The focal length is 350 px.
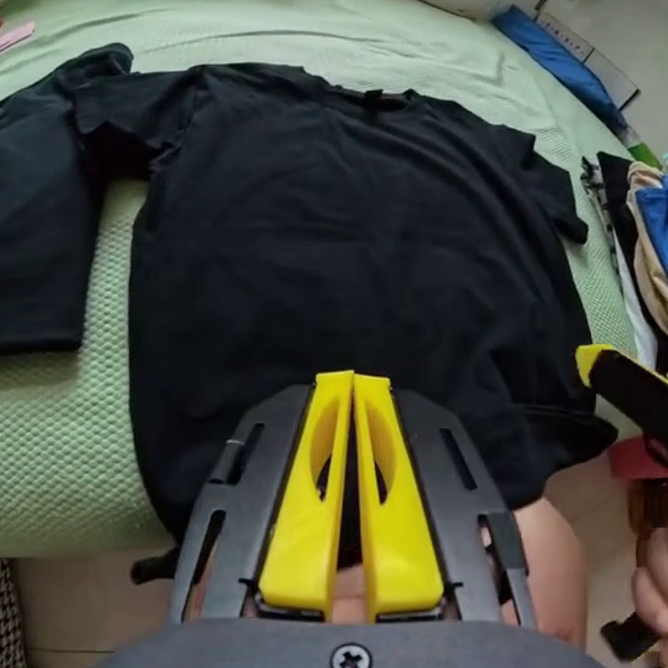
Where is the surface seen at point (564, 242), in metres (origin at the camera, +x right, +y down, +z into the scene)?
(0.330, -0.146, 0.440)

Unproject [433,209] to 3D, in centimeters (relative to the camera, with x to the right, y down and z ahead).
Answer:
(11.3, -14.8, 38.9)

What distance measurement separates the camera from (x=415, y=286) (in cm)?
33.3

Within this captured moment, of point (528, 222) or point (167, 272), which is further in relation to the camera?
point (528, 222)

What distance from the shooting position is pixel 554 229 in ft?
1.354

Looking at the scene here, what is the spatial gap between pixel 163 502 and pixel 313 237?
26.4 cm

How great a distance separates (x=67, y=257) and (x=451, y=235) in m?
0.380

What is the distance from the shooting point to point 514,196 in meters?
0.424

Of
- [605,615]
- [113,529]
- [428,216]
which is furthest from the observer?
[605,615]

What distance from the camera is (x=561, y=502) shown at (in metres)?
0.872

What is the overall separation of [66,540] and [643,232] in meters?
0.776

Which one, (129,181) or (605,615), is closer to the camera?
(129,181)

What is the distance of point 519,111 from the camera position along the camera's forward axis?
628mm

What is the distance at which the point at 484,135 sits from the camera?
0.492 m

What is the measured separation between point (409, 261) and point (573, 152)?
613mm

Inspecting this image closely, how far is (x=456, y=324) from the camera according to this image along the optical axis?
32.3 centimetres

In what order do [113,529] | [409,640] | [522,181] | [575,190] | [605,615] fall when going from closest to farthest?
[409,640], [113,529], [522,181], [575,190], [605,615]

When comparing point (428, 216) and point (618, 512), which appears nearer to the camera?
point (428, 216)

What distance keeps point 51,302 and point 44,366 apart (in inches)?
2.10

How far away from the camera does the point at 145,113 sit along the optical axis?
332 mm

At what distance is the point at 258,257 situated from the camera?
0.312 meters

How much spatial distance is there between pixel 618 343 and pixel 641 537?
1135 millimetres

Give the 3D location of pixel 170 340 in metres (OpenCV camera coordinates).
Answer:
(-0.131, 0.002, 0.266)
